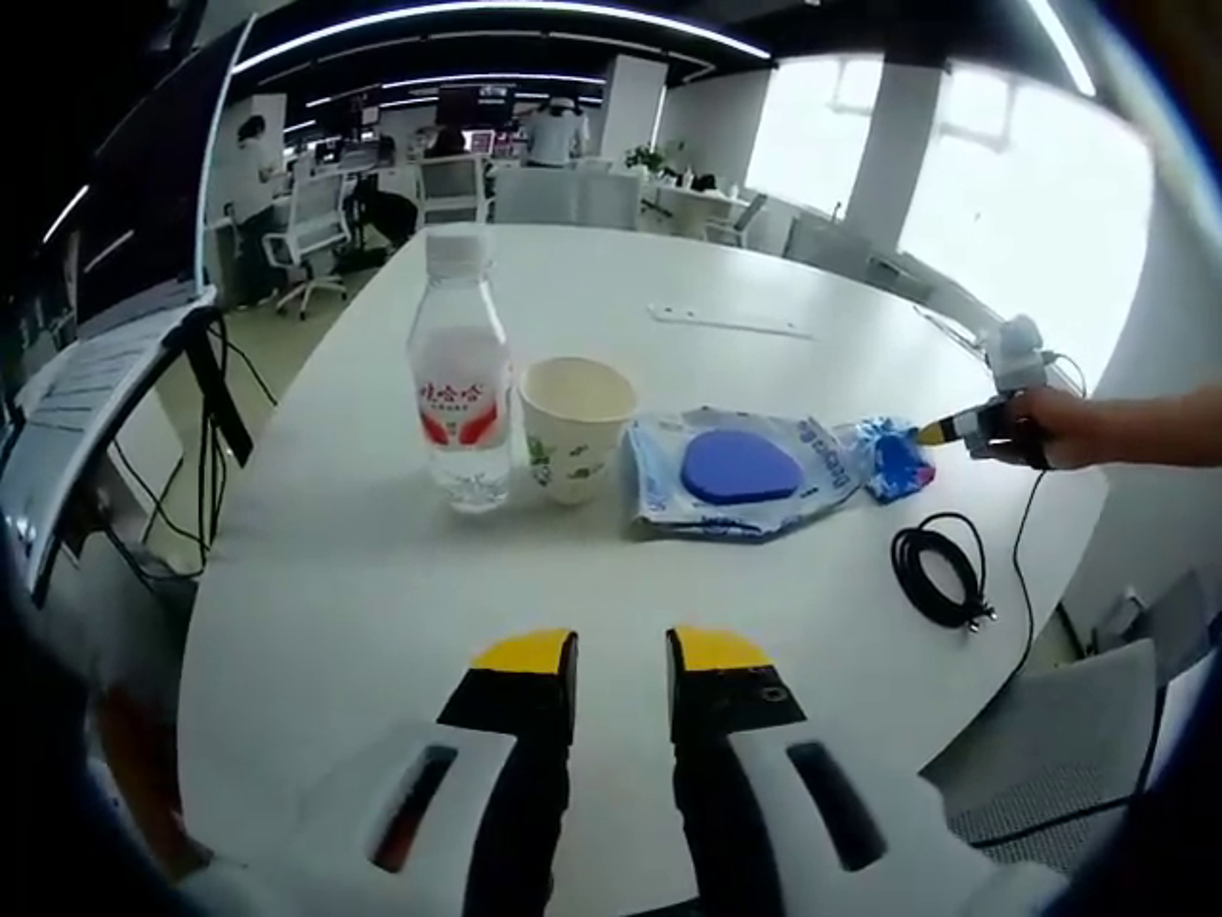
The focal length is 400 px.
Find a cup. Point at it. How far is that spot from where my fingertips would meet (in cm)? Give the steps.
Where the fingertips would meet: at (615, 611), depth ~ 12.4 cm
Cup: at (579, 402), depth ~ 27.3 cm
Forward = object depth - fingertip depth = 27.3 - 12.4 = 14.9 cm
Right of the fingertips ~ -2.8 cm
Down from the fingertips ~ -8.7 cm
Total distance = sqrt(forward**2 + right**2 + down**2) = sqrt(14.9**2 + (-2.8)**2 + (-8.7)**2) = 17.5 cm
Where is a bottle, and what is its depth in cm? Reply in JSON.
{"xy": [455, 342], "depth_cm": 17.4}
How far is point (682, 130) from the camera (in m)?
4.725
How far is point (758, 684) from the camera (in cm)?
8.2
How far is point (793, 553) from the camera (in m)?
0.274
